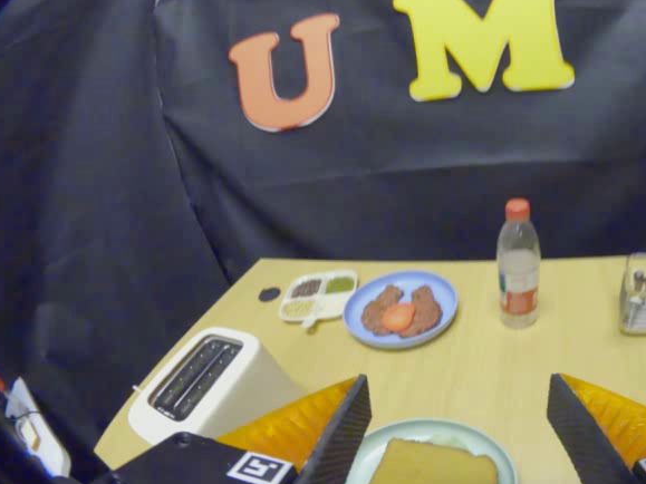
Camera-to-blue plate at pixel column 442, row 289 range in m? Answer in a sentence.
The camera's distance to the blue plate at pixel column 442, row 289 comes out to 0.613 metres.
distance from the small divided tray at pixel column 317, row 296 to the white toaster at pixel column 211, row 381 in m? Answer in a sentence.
The distance separating the small divided tray at pixel column 317, row 296 and the white toaster at pixel column 211, row 381 is roughly 0.390 metres.
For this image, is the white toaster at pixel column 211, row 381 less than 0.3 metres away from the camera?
No
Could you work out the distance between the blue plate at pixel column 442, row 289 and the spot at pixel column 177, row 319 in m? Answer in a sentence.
Between the blue plate at pixel column 442, row 289 and the spot at pixel column 177, row 319, the distance is 0.896 metres.
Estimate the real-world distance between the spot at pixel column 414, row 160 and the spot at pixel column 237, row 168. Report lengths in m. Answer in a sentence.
distance from the spot at pixel column 414, row 160 to the spot at pixel column 237, row 168 is roughly 0.515 metres
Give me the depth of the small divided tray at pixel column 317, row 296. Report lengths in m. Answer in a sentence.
Measured from the camera, the small divided tray at pixel column 317, row 296 is 0.727 metres away.
